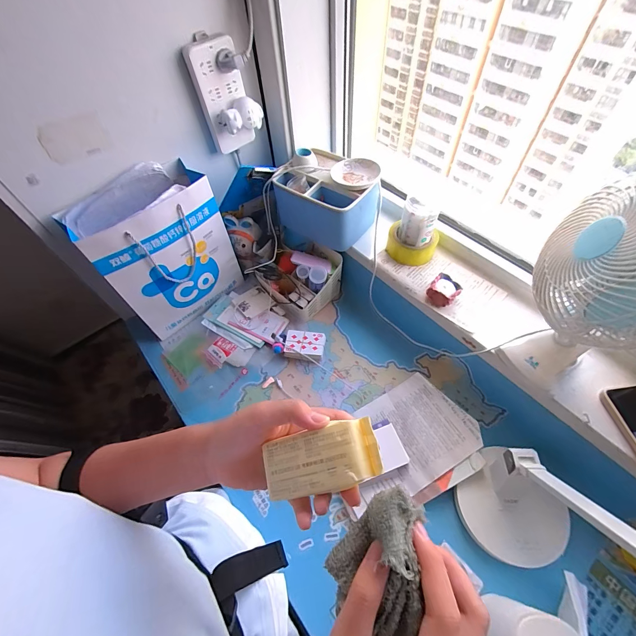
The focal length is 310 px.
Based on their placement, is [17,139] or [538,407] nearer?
[17,139]

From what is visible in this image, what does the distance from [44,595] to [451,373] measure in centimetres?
68.3

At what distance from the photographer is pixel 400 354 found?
0.742 m

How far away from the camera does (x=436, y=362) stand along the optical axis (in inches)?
27.81

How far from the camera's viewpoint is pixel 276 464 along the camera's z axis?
240mm

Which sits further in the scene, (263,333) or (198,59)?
(263,333)

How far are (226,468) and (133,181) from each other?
1.897ft

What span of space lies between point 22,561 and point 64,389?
143.9 cm

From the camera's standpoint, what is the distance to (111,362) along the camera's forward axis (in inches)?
56.93

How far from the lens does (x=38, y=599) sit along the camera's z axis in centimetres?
18.4

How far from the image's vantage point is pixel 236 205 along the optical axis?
0.758 metres

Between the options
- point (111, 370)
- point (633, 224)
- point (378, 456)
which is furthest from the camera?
point (111, 370)

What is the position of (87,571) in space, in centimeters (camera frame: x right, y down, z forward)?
(-15.7, 17.3, 21.5)

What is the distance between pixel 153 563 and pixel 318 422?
0.652 ft

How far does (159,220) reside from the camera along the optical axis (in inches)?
22.76

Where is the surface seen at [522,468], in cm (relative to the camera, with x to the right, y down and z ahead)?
(31.5, 23.2, 48.4)

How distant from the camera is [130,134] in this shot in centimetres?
66.2

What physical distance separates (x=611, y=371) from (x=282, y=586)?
24.16 inches

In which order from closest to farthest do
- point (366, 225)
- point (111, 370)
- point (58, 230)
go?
1. point (58, 230)
2. point (366, 225)
3. point (111, 370)

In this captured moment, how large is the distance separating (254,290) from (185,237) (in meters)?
0.227

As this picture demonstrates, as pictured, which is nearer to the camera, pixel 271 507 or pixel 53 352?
pixel 271 507

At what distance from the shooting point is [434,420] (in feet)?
2.029

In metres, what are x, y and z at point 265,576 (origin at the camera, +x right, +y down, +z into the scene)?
(-0.063, 0.313, 0.380)
